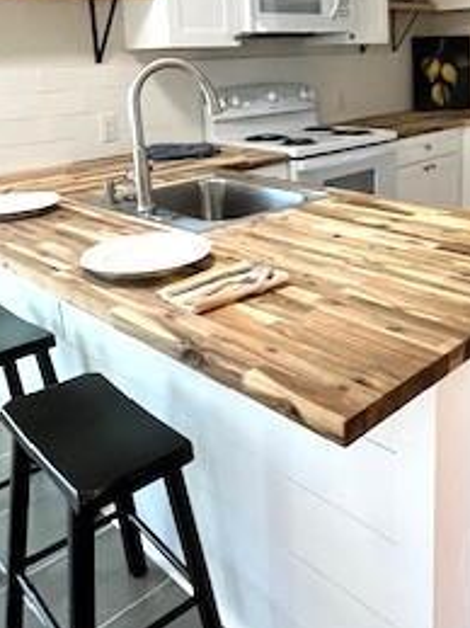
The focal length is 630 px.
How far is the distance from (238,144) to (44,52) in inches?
38.0

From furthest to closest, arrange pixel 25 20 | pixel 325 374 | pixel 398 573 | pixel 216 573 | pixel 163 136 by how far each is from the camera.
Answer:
pixel 163 136 > pixel 25 20 > pixel 216 573 > pixel 398 573 > pixel 325 374

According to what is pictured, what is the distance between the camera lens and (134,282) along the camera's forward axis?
1.29 meters

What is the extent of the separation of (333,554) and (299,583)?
168 millimetres

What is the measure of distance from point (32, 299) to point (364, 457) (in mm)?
1309

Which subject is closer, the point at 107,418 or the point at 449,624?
the point at 449,624

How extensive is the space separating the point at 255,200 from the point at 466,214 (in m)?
0.86

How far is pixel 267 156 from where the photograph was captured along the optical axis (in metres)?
2.68

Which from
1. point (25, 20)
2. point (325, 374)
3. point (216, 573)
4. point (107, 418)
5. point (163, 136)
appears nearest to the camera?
point (325, 374)

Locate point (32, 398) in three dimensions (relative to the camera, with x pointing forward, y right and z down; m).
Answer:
(1.51, -0.42, 0.16)

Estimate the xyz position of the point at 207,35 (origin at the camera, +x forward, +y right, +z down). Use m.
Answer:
(2.68, -0.12, -1.26)

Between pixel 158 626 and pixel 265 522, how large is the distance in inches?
10.7

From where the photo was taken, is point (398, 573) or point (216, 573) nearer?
point (398, 573)

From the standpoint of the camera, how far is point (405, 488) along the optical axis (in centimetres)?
107

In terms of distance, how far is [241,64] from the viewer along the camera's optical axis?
3.21 m

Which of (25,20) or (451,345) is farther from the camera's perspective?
(25,20)

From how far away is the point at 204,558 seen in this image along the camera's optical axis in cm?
160

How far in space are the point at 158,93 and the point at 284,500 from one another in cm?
217

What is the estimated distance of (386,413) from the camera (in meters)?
0.82

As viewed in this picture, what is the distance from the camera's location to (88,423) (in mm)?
1423

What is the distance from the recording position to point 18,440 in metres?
1.45

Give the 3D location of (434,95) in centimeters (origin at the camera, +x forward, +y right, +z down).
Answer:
(409, 142, -155)

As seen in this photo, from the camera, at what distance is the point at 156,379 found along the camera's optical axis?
1619 mm
